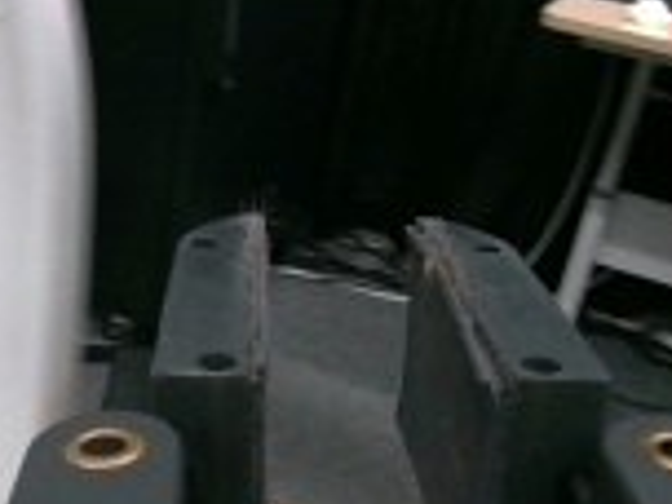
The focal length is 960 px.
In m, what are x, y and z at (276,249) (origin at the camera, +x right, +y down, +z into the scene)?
(-0.136, -0.004, 2.127)

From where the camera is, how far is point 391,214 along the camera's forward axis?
7.294 feet

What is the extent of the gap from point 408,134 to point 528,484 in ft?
6.836

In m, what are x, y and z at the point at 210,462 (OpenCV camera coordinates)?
(-0.010, 0.017, 0.076)

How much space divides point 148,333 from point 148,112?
1.348 feet

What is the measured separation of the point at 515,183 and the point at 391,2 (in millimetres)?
459

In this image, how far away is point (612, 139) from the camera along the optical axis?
169.6 cm

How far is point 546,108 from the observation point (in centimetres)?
194.1

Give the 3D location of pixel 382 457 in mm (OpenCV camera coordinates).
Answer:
(72, 336, 1573)

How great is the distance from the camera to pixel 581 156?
192.7 cm

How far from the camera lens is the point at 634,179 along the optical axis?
5.970ft

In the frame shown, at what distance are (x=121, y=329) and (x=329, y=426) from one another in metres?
0.404

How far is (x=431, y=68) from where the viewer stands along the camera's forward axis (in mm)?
2058

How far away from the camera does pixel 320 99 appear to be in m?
2.043

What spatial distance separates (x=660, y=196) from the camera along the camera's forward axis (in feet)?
5.926

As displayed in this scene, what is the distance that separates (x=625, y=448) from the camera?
0.073 metres

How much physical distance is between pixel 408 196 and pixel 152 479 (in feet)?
7.005

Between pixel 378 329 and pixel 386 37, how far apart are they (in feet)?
2.053
